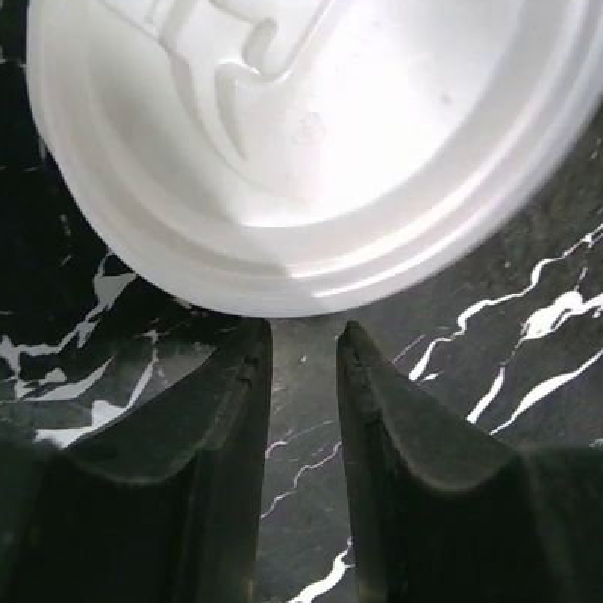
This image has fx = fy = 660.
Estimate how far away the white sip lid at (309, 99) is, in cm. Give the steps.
Actual span ≈ 9.0 cm
Opposite edges: (32, 99), (599, 99)
Span in the image = 599 - 32 = 567 px
Distance from the camera = focal length * actual span / span in the image = 660 * 9.0 / 567 = 10.5 cm
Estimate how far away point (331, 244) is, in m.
0.116
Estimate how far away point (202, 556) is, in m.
0.066
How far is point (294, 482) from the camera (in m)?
0.178
